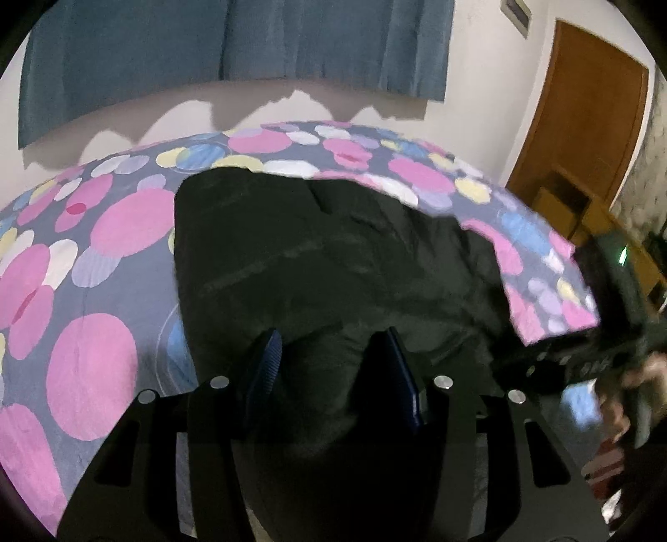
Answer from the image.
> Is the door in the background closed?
Yes, the brown door looks closed.
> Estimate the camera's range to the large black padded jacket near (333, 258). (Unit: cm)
17.3 centimeters.
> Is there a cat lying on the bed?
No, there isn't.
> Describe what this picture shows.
A gripper with dark jaws is over a piece of black fabric on a bed with a spotted cover, while a similar black device is held at the right, with a blue-grey curtain and a brown door behind.
